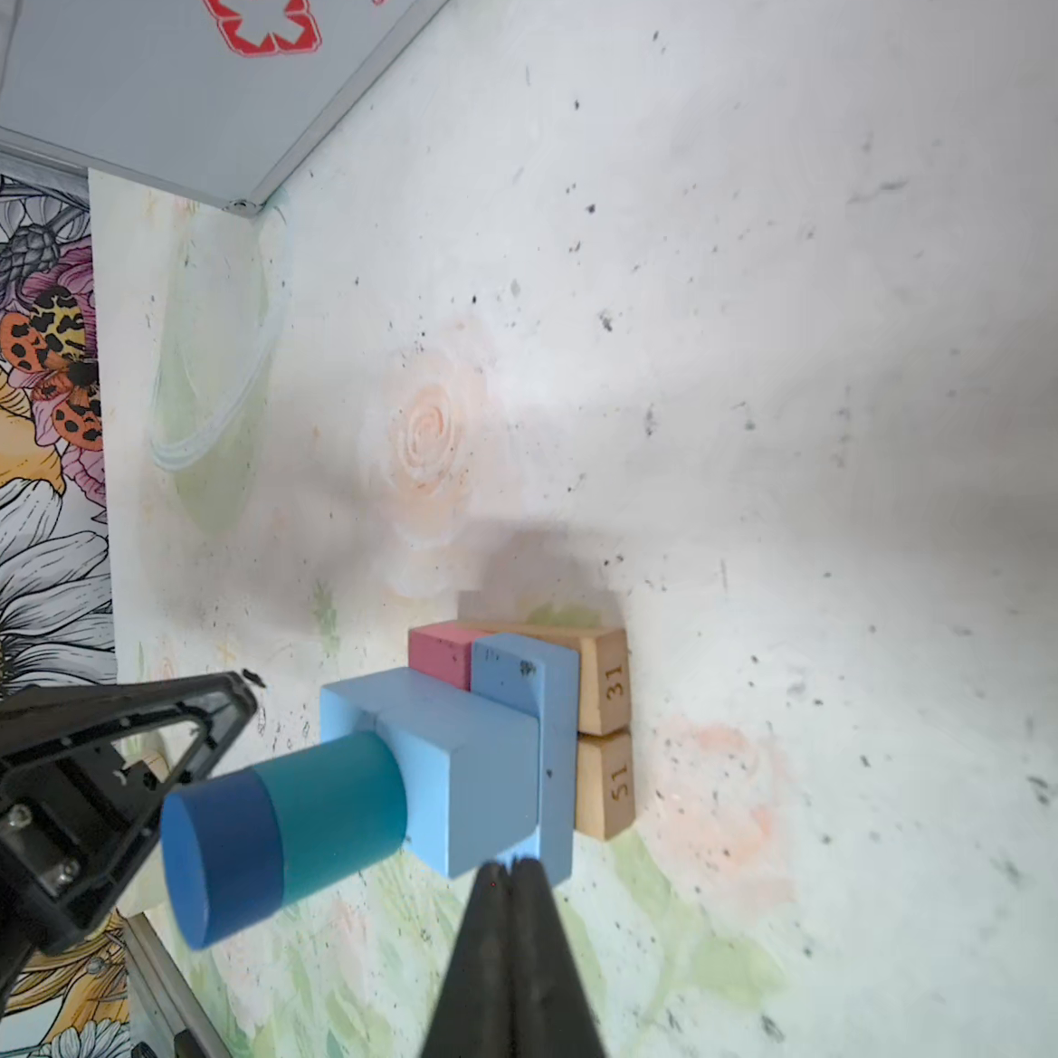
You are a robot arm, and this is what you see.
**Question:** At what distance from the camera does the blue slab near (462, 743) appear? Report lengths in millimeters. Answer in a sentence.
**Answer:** The distance between the lens and the blue slab near (462, 743) is 139 mm.

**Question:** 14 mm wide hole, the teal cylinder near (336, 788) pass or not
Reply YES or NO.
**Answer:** NO

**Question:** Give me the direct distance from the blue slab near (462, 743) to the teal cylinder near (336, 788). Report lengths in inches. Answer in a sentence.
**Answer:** The straight-line distance between the blue slab near (462, 743) and the teal cylinder near (336, 788) is 1.2 in.

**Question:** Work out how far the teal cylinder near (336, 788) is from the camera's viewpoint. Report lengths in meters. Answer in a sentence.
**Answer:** Relative to the camera, the teal cylinder near (336, 788) sits at a depth of 0.139 m.

